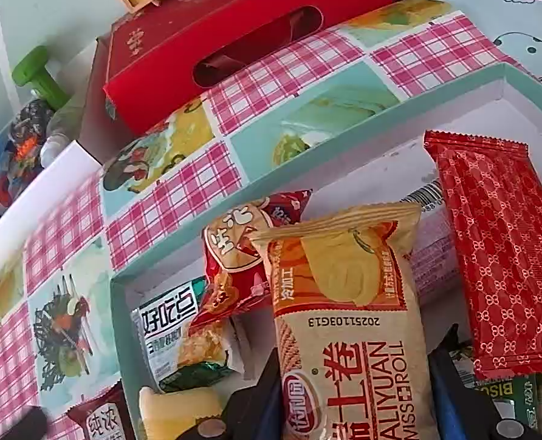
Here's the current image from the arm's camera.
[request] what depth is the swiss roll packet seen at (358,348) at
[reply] 9.9 centimeters
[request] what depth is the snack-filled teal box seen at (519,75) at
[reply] 18.1 centimeters
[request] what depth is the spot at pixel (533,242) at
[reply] 12.1 centimeters
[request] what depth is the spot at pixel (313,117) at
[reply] 25.4 centimeters
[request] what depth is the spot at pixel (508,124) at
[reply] 19.2 centimeters
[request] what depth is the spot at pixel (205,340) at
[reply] 17.8 centimeters
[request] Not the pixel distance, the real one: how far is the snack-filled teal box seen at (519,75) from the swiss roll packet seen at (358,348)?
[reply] 19.7 centimeters
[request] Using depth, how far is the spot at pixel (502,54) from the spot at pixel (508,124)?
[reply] 8.1 centimeters
